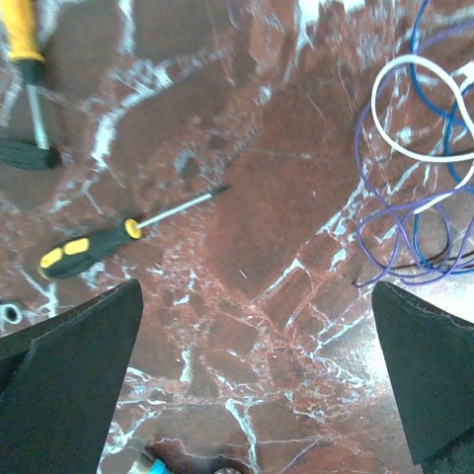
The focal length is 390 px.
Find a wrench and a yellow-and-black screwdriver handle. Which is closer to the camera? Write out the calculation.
Wrench: at (7, 311), depth ≈ 32.9 cm
Yellow-and-black screwdriver handle: at (18, 19), depth ≈ 25.2 cm
Depths: 25.2 < 32.9
Closer to the camera: yellow-and-black screwdriver handle
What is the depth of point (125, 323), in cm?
13.3
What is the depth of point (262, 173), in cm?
25.0
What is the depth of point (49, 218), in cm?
30.1
